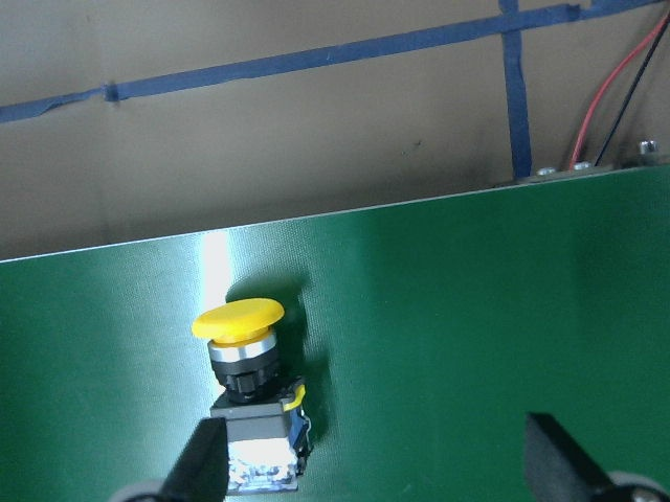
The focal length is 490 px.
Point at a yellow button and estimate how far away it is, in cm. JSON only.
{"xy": [241, 323], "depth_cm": 20.4}
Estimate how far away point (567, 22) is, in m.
0.26
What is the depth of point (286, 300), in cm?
22.6
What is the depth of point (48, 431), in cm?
25.2
